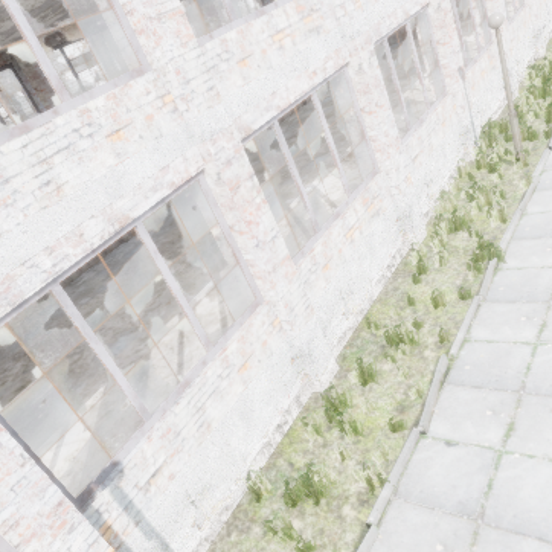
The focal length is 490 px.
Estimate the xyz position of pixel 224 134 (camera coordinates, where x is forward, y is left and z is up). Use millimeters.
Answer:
(6543, 703, 1833)

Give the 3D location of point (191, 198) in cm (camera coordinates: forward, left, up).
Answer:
(1861, 329, 286)

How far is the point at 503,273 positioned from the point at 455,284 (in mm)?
805

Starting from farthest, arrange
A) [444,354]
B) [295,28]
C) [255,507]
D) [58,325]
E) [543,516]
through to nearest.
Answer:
1. [58,325]
2. [295,28]
3. [444,354]
4. [255,507]
5. [543,516]

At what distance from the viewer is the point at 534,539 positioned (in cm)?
499

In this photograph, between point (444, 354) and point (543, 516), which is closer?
point (543, 516)

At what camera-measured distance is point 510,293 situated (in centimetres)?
851

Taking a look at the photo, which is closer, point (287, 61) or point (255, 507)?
point (255, 507)

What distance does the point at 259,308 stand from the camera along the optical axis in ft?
24.0

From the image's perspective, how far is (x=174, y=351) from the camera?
873 cm

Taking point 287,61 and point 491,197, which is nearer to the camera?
point 287,61

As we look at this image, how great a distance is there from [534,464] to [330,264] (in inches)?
170

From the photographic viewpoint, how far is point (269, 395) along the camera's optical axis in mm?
7323

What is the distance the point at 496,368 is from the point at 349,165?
322 inches

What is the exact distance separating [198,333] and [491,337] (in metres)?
4.52

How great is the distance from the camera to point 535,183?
36.9 ft

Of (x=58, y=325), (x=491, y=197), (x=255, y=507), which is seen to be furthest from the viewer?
(x=58, y=325)

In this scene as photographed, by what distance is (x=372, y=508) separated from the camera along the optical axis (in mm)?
5756

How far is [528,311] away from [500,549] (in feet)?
13.2

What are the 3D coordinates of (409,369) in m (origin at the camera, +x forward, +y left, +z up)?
(7.81, -2.06, -1.51)

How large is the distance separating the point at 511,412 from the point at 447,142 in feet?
27.6

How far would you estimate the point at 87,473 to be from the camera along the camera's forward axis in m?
6.60

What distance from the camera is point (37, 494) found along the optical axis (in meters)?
4.35
